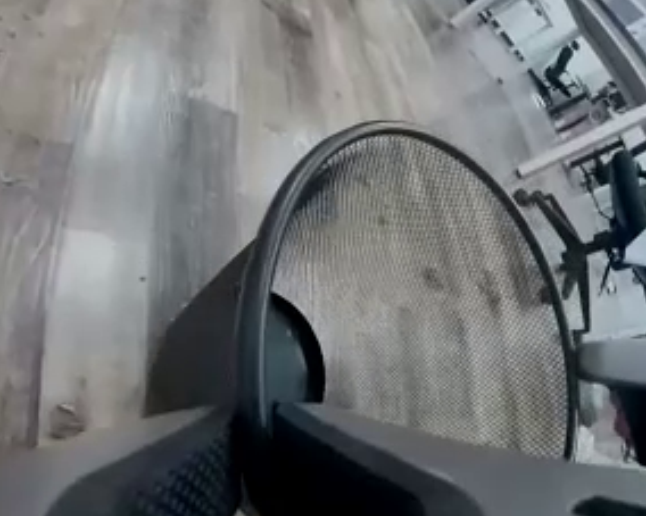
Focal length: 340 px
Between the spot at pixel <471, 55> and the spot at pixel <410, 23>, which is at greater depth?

the spot at pixel <471, 55>

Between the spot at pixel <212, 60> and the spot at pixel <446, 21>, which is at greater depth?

the spot at pixel <446, 21>

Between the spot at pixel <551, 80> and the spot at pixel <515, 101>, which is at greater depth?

the spot at pixel <551, 80>

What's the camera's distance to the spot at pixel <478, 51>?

7.5 feet

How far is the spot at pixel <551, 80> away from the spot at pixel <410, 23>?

18.0 feet

